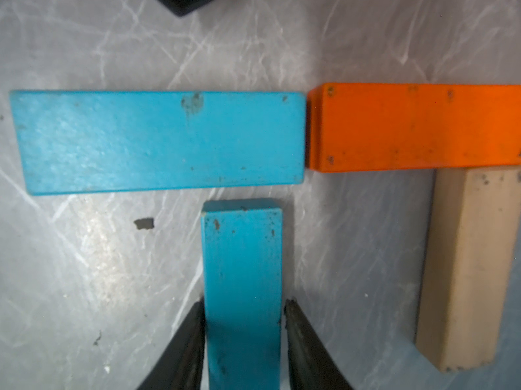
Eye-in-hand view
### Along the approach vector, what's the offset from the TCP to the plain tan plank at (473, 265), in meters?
The plain tan plank at (473, 265) is 0.01 meters ahead.

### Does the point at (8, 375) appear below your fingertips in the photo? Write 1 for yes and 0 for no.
1.

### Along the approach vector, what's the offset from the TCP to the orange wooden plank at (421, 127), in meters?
The orange wooden plank at (421, 127) is 0.02 meters ahead.

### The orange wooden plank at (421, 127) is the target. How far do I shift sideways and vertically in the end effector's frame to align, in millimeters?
To line the gripper up with the orange wooden plank at (421, 127) in its own frame, it should move 64 millimeters right and 70 millimeters up.

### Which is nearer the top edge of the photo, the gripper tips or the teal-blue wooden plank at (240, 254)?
The teal-blue wooden plank at (240, 254) is closer to the top edge than the gripper tips.

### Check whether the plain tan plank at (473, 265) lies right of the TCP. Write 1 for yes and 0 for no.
1

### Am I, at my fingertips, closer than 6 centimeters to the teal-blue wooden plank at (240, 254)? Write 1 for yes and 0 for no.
1

